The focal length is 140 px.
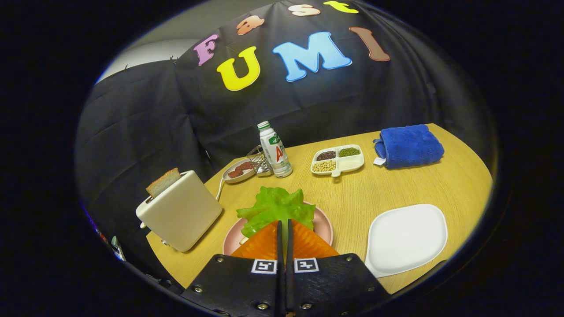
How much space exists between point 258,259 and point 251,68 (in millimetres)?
919

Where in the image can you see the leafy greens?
(276,207)

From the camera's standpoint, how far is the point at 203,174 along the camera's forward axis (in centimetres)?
101.5

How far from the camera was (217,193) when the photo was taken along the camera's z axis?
0.526 meters

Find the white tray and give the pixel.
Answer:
(405,237)

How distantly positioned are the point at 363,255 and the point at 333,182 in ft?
0.782

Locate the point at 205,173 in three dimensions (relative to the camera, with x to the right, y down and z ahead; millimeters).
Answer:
(-643, 88, 1026)

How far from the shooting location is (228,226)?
1.079ft

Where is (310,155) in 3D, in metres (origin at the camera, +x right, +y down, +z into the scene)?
(0.101, -0.041, 0.573)

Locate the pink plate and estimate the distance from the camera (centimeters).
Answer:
[324, 226], 22.4 centimeters

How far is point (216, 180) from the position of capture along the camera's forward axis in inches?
26.15

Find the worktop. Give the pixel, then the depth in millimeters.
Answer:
[352, 193], 300 millimeters

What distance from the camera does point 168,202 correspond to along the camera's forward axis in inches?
9.43

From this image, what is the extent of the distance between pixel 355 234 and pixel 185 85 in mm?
1410

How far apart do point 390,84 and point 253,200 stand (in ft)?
2.822

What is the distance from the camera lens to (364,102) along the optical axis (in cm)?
57.6

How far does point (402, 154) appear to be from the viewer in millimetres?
278

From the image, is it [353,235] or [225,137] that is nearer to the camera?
[353,235]

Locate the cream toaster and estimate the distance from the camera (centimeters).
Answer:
(180, 211), 26.4 centimeters

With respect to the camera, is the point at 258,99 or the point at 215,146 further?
the point at 215,146

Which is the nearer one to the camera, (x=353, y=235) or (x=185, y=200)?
(x=353, y=235)

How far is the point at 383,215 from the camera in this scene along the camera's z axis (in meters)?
0.198
